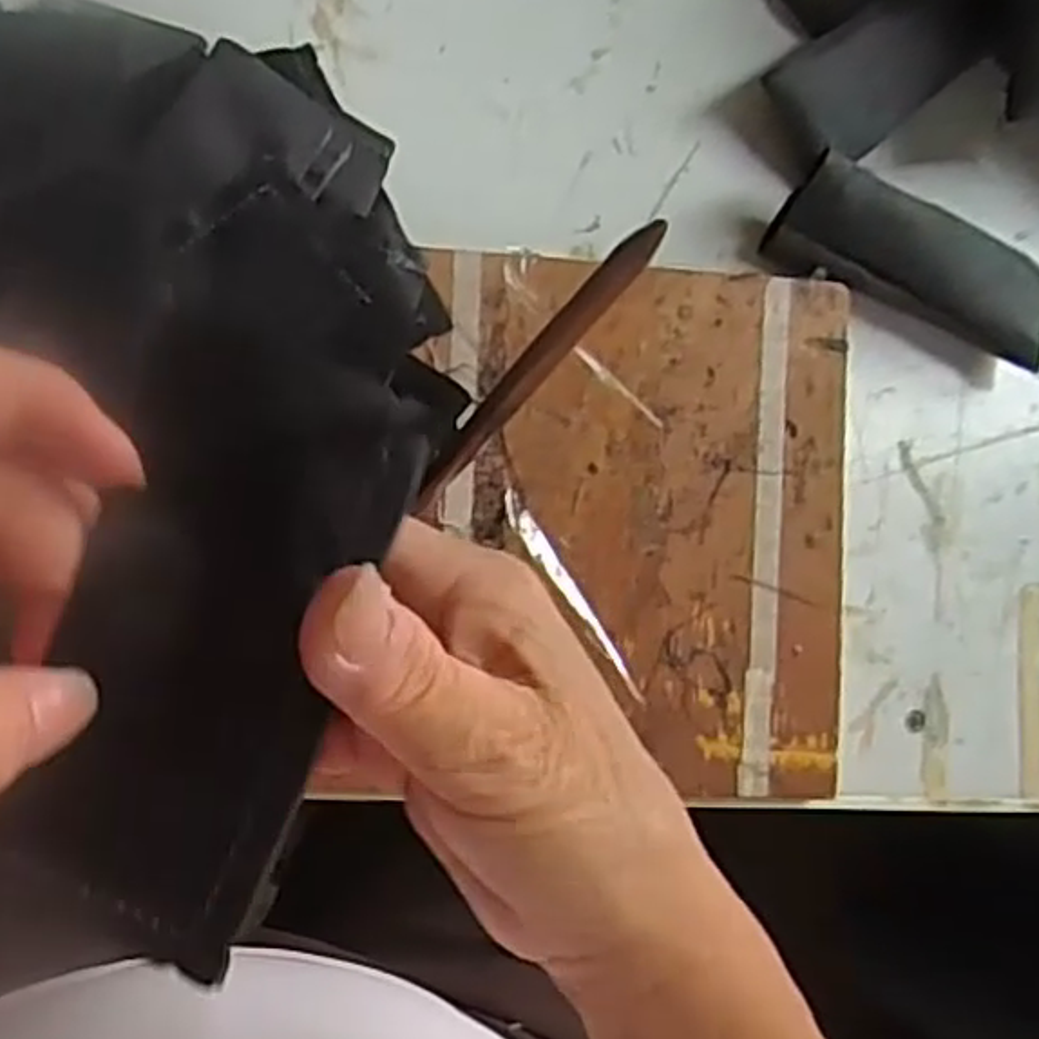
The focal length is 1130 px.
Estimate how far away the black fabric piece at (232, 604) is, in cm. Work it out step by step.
Opposite edges: (356, 371), (143, 950)
Physical size ~ 11.4 cm
Apparent size = sqrt((356 - 143)**2 + (950 - 371)**2) = 617 px
Distance = focal length * physical size / apparent size = 1130 * 11.4 / 617 = 20.9 cm
